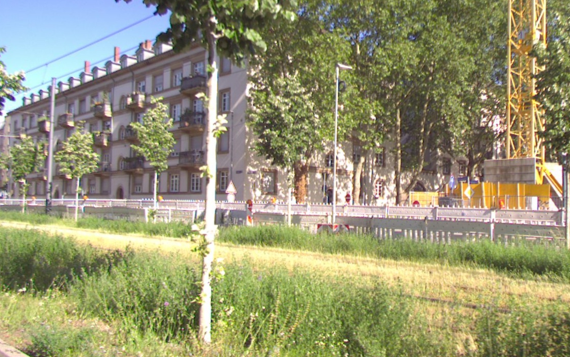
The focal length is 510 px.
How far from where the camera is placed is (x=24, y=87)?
12.7 metres

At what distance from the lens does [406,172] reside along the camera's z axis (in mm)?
53751

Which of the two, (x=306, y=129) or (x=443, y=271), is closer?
(x=443, y=271)

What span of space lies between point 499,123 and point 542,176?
2282 centimetres

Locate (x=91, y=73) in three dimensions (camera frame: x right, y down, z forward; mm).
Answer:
(-22295, -11786, 63638)

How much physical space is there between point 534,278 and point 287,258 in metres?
6.37

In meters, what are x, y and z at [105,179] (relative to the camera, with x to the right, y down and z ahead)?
(-19.38, 0.08, 59.53)

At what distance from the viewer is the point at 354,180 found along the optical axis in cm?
3999

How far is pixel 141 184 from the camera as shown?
174ft

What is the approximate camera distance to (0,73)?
1242 cm

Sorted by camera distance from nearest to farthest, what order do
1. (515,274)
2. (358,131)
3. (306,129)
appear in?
1. (515,274)
2. (306,129)
3. (358,131)

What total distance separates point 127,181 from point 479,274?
49.0 metres

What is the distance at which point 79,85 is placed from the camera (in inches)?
2717

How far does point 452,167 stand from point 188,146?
104ft

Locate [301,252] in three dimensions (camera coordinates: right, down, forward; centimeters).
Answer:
(53, 215, 1545)

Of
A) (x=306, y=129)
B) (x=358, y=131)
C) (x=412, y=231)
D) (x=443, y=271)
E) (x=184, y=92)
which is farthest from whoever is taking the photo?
(x=184, y=92)

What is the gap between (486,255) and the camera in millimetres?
11451

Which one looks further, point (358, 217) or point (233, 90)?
point (233, 90)

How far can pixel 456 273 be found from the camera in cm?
1098

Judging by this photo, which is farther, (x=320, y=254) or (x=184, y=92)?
(x=184, y=92)

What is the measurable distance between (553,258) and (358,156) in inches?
1549

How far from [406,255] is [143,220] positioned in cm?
1894

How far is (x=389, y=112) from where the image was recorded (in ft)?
129
